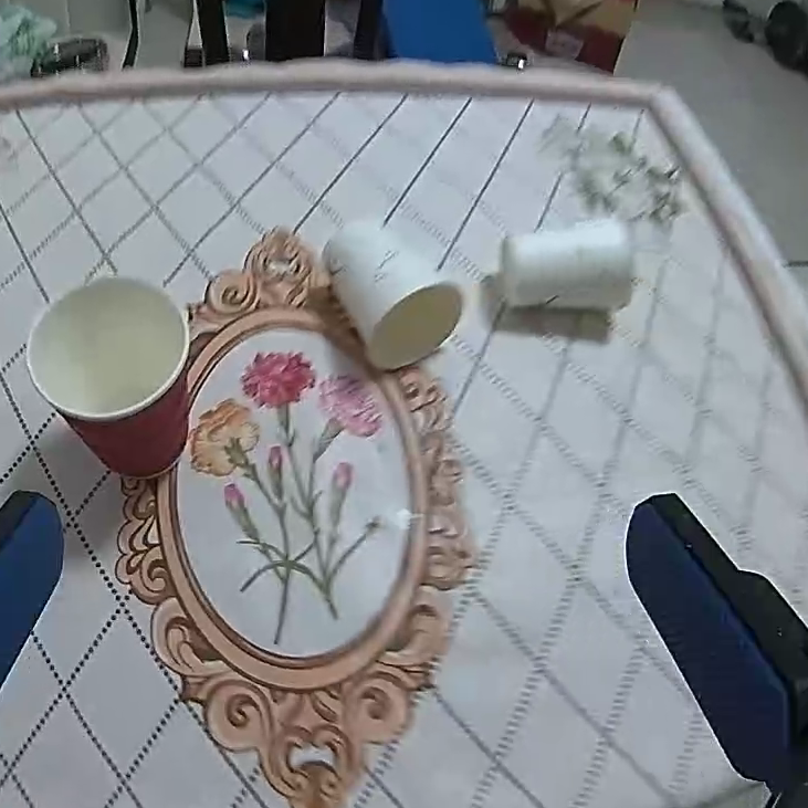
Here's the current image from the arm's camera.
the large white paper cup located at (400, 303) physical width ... 7 cm
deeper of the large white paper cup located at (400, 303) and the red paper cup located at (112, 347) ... the large white paper cup
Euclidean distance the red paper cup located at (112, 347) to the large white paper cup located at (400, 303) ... 18 cm
